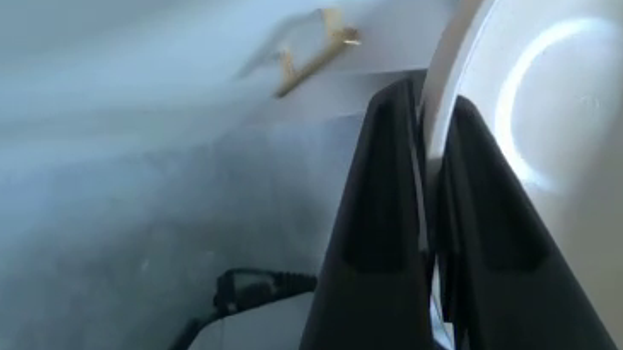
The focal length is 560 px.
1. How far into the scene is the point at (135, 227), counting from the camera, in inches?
It's about 37.4 inches away.
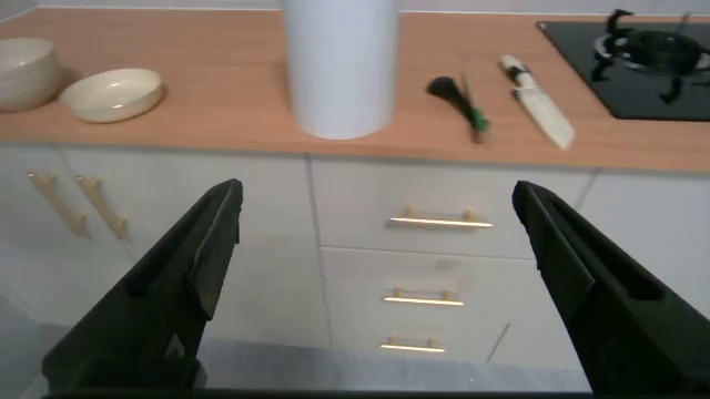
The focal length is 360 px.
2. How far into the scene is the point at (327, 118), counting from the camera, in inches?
It's about 17.0 inches away.
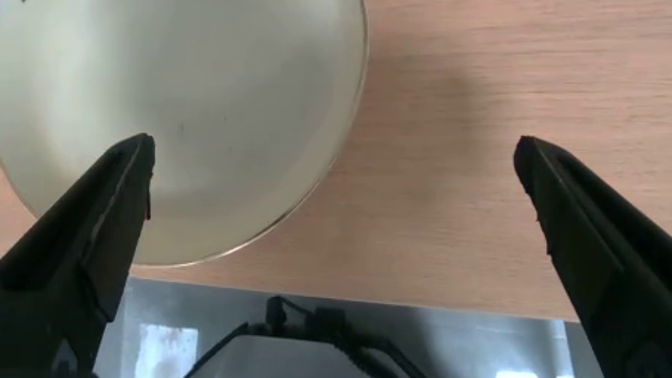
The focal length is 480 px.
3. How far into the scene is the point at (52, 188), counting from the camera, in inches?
It's about 7.1 inches away.
